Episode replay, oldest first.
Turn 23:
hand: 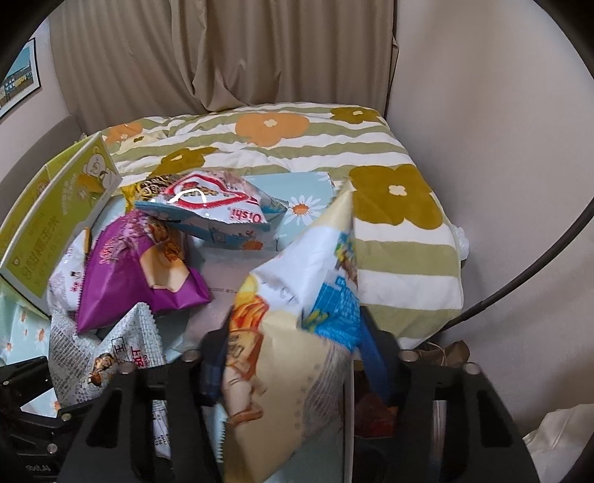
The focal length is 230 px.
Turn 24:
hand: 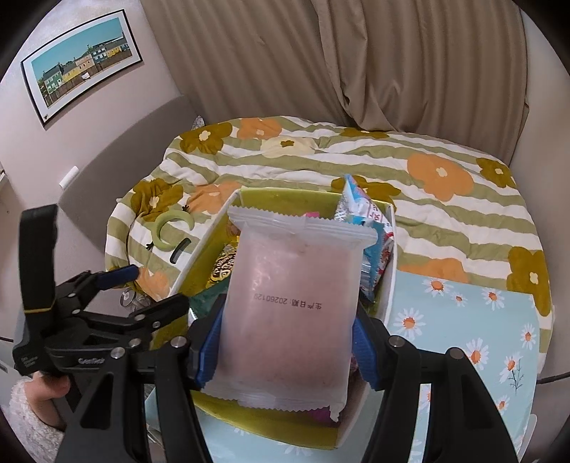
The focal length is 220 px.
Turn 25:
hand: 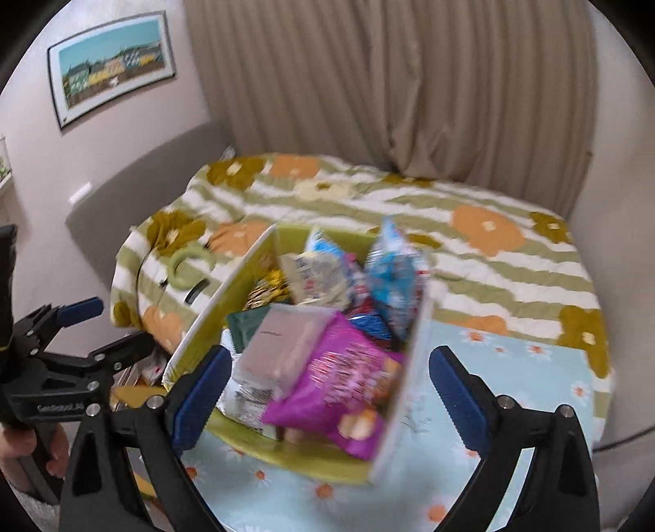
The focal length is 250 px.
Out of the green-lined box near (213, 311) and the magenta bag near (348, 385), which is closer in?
the magenta bag
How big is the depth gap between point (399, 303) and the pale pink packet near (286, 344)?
36 mm
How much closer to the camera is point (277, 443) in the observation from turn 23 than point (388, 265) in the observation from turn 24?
161 mm
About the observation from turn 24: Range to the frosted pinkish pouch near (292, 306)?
85 mm
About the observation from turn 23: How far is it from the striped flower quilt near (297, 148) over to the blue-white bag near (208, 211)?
604 mm
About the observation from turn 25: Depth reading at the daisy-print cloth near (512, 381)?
279 mm
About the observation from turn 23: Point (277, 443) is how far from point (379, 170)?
635 mm
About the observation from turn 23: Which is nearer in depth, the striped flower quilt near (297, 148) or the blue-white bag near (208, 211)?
the blue-white bag
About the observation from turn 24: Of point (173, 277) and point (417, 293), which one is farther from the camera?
point (173, 277)
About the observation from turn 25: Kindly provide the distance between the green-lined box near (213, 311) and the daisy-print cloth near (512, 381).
445 mm
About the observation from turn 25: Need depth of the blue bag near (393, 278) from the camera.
254 mm
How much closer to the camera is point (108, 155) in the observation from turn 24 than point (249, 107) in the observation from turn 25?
383 mm
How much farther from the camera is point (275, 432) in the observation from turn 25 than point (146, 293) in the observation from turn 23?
111 mm
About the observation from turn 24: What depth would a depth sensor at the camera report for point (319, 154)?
870 mm
